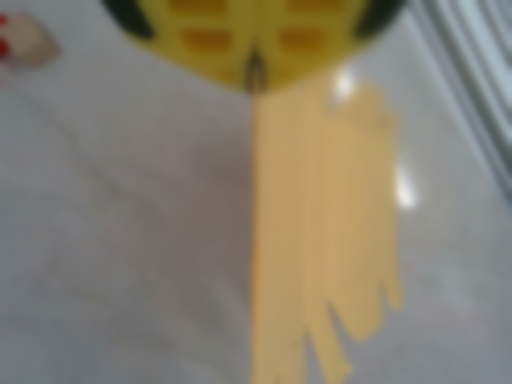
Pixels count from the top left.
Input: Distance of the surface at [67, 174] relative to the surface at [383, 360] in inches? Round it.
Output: 16 inches
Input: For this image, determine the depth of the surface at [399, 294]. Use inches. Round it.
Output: 14 inches
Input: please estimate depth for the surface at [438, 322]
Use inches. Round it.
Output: 14 inches
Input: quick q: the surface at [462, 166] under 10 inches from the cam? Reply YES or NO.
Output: NO
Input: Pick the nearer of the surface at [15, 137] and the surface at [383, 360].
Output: the surface at [15, 137]
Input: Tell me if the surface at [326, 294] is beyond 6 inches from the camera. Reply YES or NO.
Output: YES
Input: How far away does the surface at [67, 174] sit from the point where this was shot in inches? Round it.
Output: 12 inches
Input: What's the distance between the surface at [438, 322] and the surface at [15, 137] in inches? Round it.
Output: 19 inches
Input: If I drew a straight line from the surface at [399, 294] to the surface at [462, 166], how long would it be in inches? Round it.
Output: 6 inches
